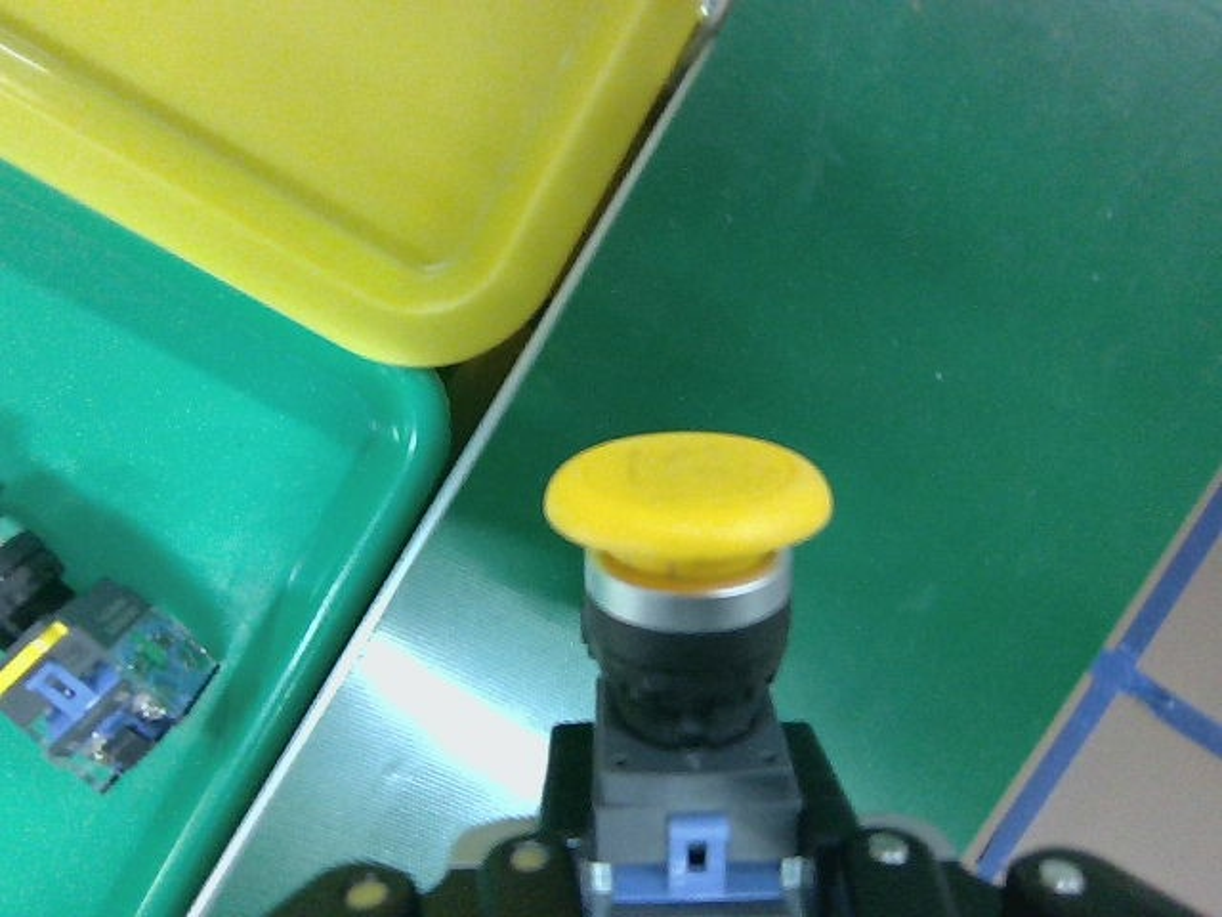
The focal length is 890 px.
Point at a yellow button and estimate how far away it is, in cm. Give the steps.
Pixel: (690, 507)
Edge pixels: (545, 507), (831, 507)
Apparent span = 831 - 545 = 286 px
Physical span ~ 4.3 cm
Depth = focal length * physical span / apparent span = 890 * 4.3 / 286 = 13.4 cm
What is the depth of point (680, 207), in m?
0.181
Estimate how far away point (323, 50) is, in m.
0.229
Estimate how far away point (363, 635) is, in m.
0.188
